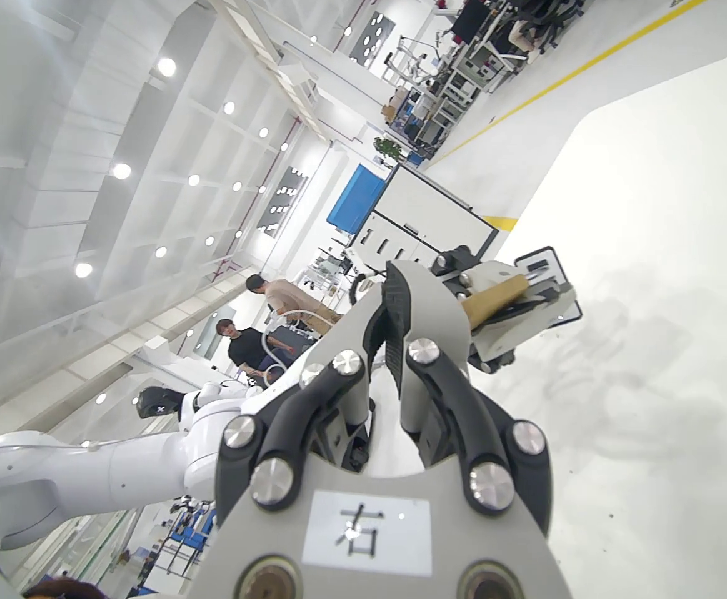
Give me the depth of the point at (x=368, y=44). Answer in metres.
5.442 metres
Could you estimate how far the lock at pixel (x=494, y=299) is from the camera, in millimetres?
136 millimetres
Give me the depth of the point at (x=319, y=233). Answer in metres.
6.168 metres
